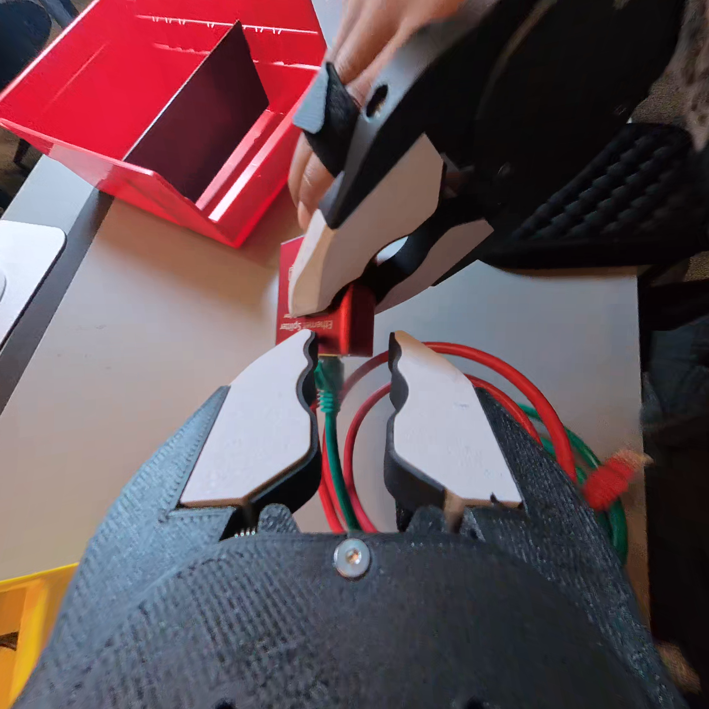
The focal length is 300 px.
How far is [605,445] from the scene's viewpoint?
19.6 centimetres

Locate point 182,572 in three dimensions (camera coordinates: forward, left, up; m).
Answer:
(0.048, 0.028, -0.035)

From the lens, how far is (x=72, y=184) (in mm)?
414

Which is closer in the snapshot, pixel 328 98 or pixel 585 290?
pixel 328 98

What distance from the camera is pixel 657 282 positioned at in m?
0.23

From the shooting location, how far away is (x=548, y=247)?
22.7cm

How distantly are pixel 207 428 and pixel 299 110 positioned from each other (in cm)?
11.8

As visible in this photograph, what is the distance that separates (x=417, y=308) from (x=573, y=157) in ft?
0.49

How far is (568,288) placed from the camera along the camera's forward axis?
0.23 meters

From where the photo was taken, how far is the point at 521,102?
86 mm

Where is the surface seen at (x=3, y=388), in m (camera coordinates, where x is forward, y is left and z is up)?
(0.319, 0.377, -0.037)

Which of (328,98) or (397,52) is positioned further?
(328,98)

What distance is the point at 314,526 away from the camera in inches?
8.50

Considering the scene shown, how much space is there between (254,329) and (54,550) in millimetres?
248

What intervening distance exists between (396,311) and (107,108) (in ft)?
1.51

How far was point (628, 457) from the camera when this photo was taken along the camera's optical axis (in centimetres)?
13.8

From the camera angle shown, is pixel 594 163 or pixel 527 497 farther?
pixel 594 163
